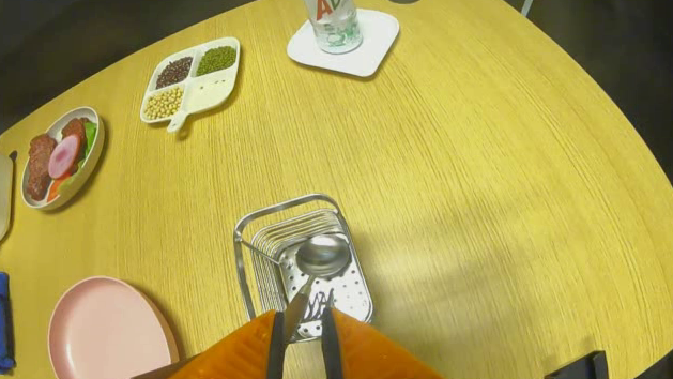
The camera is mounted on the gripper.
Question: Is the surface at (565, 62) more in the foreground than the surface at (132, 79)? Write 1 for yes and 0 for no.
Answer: 1

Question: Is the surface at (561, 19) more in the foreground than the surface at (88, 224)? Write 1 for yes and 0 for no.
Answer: 0

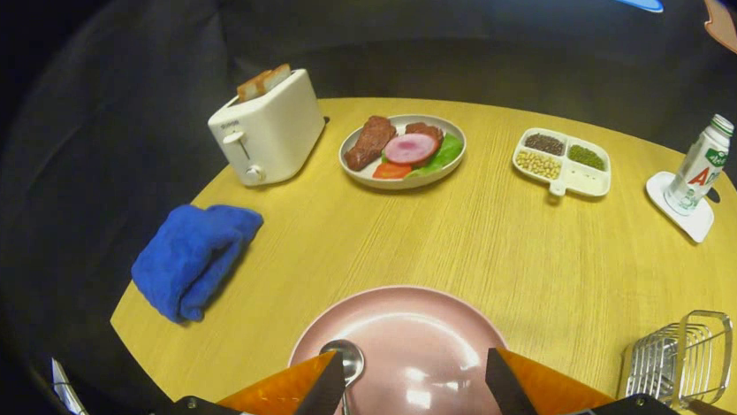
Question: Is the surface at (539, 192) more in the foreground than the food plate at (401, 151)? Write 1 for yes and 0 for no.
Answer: 1

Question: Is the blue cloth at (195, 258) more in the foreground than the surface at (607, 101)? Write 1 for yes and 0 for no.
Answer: 1

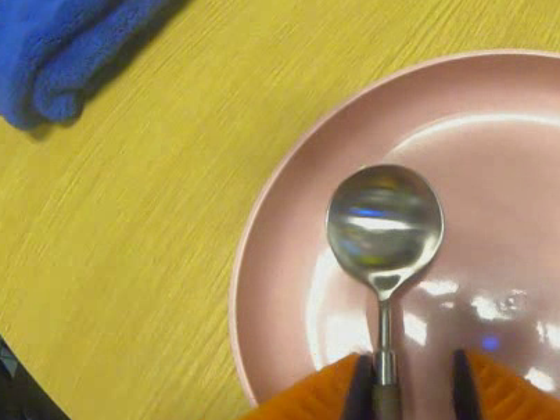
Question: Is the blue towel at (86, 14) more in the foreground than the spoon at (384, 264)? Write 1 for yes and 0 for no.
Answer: 0

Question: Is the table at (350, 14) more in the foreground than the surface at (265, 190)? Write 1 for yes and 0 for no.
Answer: 0

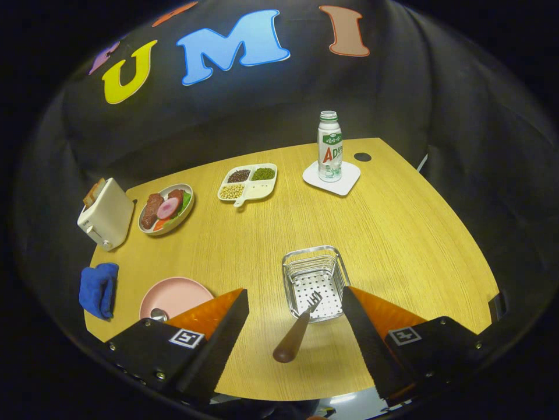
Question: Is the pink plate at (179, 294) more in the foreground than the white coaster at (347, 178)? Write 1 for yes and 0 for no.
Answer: 1

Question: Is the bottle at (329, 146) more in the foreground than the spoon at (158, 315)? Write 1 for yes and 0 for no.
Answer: 0

